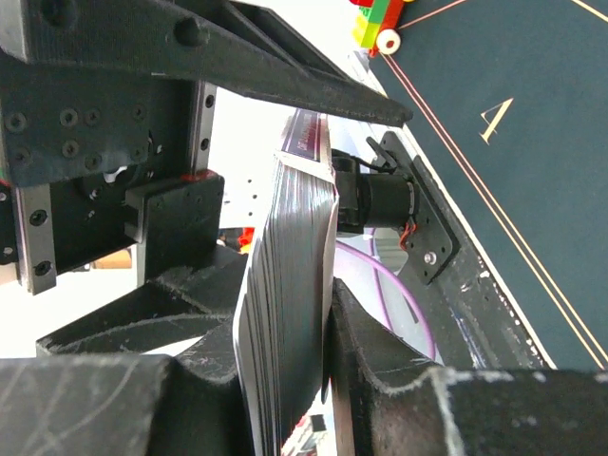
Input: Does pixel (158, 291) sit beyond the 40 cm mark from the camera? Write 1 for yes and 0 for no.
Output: 0
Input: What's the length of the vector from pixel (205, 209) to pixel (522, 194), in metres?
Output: 0.263 m
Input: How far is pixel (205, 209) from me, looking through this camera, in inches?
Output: 7.8 in
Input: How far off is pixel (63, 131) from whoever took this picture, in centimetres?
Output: 12.4 cm
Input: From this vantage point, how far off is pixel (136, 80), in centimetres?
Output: 13.8 cm
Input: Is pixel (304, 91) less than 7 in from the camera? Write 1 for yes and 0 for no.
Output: 1
